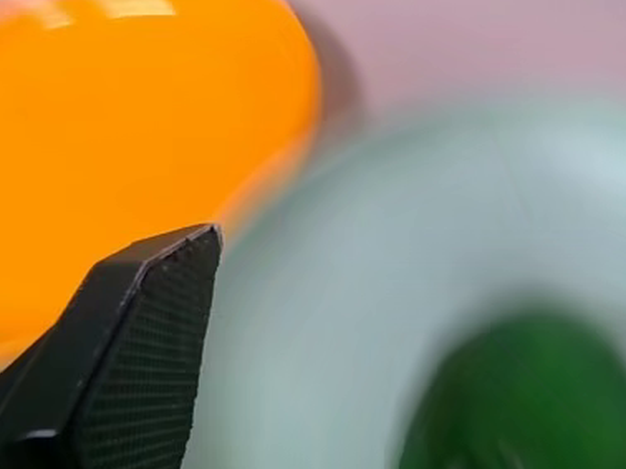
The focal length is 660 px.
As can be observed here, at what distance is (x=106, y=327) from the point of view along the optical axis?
0.228ft

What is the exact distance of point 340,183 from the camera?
20.8cm

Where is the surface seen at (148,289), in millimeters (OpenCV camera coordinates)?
(-18, 6, 76)

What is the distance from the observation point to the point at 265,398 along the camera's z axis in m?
0.179

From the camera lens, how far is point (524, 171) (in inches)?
7.77

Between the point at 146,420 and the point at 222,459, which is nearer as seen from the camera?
the point at 146,420

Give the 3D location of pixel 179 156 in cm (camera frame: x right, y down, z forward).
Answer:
(-5.1, -3.0, 25.7)

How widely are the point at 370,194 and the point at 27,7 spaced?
23.8 cm

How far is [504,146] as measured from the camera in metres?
0.204

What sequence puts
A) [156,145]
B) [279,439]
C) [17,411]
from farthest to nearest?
[156,145] > [279,439] > [17,411]

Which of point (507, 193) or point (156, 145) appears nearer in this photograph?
point (507, 193)

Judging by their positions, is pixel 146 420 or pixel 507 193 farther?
pixel 507 193

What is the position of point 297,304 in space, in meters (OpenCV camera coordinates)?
(-0.004, 0.020, 0.192)

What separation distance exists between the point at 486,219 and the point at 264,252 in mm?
67

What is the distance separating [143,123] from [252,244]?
11.2 cm

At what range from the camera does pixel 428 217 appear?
0.198m

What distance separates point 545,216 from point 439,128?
0.047 m

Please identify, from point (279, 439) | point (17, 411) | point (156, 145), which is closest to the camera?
point (17, 411)

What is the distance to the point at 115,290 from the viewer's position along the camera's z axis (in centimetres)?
7.5

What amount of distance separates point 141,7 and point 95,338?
28.5 cm

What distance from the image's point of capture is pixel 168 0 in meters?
0.313

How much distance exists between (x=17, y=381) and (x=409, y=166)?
0.517 ft

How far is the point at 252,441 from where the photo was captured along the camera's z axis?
17.3cm
